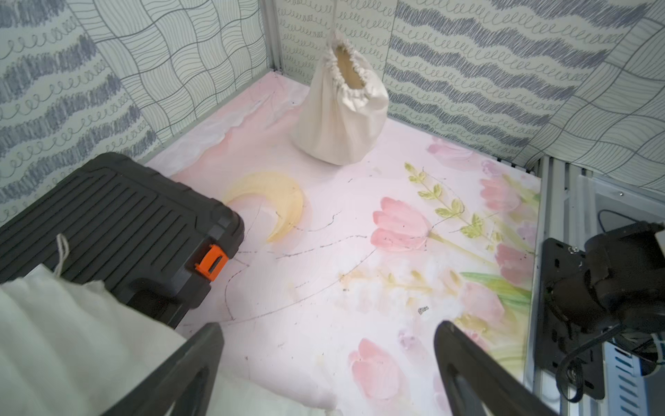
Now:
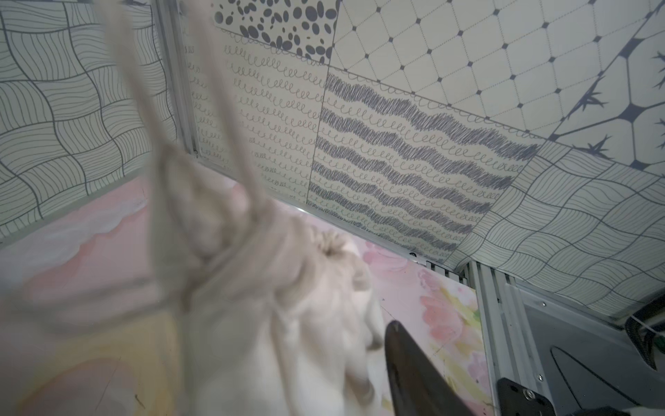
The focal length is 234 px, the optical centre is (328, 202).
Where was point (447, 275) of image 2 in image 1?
[513, 166]
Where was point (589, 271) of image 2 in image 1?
out of view
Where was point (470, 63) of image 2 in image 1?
out of view
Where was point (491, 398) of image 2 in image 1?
[534, 249]
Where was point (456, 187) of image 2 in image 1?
[536, 72]
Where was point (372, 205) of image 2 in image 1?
[441, 104]
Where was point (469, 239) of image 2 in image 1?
[545, 131]
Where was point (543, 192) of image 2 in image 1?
[646, 64]
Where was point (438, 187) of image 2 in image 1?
[515, 74]
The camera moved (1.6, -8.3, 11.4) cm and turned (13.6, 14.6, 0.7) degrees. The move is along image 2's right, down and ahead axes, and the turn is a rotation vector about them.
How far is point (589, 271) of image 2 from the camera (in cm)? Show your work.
Same point in image 1: out of view, so can't triangulate
Estimated depth: about 43.3 cm
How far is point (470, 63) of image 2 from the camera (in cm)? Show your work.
Same point in image 1: out of view, so can't triangulate
Estimated depth: about 33.0 cm
